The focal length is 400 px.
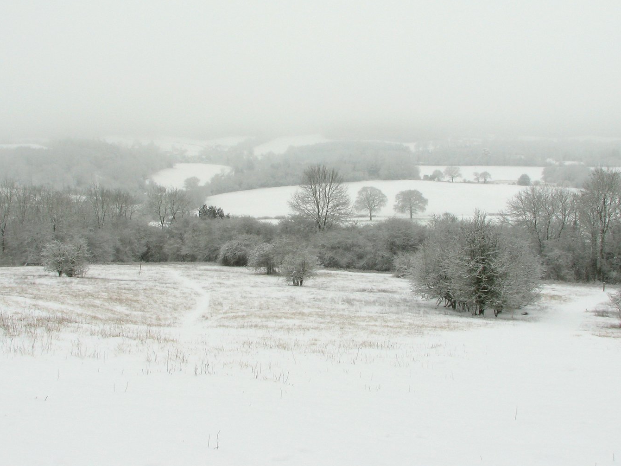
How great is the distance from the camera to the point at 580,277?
64053mm

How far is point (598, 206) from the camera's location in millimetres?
64179

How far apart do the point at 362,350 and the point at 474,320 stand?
59.4ft

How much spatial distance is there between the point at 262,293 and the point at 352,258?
115 ft

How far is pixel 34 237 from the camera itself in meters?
61.7

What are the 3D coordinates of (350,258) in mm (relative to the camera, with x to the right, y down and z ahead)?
(6909, 4366, 70963)

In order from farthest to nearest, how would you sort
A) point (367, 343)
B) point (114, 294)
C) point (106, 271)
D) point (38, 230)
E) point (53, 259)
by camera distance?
point (38, 230) > point (106, 271) > point (53, 259) > point (114, 294) > point (367, 343)

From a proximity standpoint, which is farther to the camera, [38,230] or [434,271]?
[38,230]

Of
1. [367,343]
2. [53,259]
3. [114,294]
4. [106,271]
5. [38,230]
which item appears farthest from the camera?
[38,230]

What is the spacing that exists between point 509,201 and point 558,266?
16.7 metres

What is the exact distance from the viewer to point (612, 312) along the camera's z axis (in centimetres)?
3385

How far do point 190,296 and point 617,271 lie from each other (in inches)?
2474

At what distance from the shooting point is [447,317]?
29292 mm

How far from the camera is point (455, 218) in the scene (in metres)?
65.5

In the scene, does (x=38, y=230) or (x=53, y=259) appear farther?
(x=38, y=230)

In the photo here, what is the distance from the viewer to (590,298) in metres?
45.5

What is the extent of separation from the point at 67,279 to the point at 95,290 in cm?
886

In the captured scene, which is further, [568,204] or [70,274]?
[568,204]

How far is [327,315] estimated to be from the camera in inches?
1080

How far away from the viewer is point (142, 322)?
2133 cm

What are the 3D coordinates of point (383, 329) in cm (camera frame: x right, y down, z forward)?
(370, 494, 2093)

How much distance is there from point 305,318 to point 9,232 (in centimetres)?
6755

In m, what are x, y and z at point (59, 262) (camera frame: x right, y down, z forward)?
(-26.23, 3.11, 40.28)
